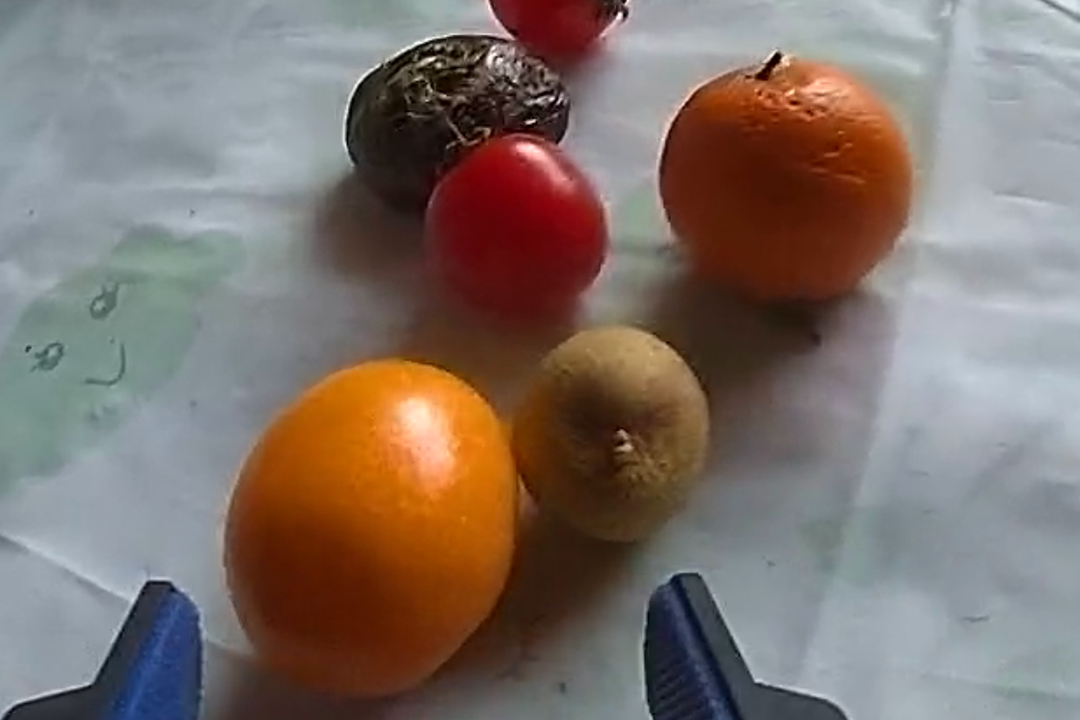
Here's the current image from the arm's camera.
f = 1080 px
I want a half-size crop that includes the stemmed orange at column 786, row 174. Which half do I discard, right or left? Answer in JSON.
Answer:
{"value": "left"}
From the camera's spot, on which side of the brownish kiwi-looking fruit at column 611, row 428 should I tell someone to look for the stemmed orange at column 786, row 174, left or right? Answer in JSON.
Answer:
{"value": "right"}
